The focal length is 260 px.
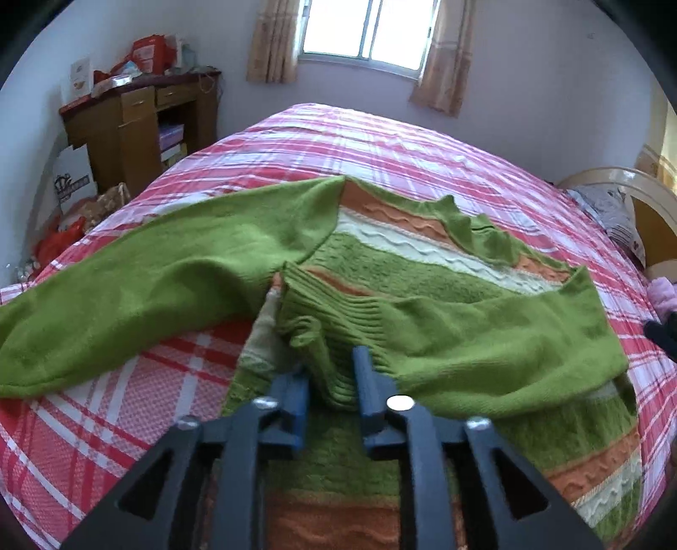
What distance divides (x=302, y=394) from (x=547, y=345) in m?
0.200

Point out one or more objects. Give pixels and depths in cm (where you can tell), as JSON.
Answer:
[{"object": "cluttered wooden desk", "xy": [127, 127]}, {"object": "green knit sweater", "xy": [402, 271], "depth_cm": 19.0}, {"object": "headboard", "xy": [635, 191]}]

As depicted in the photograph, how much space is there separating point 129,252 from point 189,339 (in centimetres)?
9.6

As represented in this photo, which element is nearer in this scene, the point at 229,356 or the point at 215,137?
the point at 229,356

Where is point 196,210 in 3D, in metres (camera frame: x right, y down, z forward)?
(-0.111, -0.064, 0.188)

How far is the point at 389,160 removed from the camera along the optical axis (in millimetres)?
419

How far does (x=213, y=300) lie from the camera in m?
0.125

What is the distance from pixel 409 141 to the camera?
24.79 inches

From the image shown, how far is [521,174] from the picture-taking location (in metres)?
0.836

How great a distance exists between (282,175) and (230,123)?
6.559ft

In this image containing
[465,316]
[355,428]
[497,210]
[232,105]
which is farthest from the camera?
[232,105]

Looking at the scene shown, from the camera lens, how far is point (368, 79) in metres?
1.431

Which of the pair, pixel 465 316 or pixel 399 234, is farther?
pixel 399 234

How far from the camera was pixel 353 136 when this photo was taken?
1.760 ft

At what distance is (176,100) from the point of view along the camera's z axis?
1.060 meters

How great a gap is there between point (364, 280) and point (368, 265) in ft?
0.055

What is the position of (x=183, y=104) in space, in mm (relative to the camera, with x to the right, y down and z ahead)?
(-1015, -1266, 1229)

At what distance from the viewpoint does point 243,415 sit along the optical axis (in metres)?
0.069
